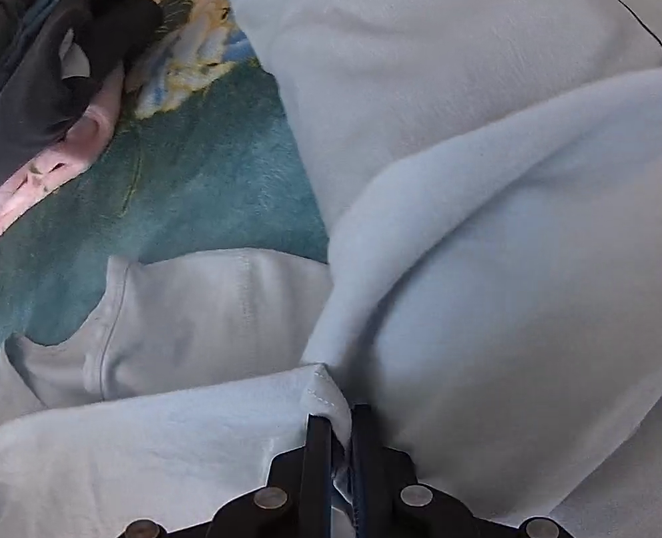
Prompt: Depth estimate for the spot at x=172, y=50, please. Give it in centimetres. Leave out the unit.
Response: 32.2

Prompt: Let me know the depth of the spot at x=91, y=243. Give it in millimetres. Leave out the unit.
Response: 258

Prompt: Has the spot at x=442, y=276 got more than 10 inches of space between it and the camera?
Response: No.

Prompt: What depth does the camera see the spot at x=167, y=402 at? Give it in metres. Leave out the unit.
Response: 0.143

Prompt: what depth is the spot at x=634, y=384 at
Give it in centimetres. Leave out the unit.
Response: 8.6

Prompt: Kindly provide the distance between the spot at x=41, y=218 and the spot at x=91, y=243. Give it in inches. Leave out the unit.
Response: 4.6

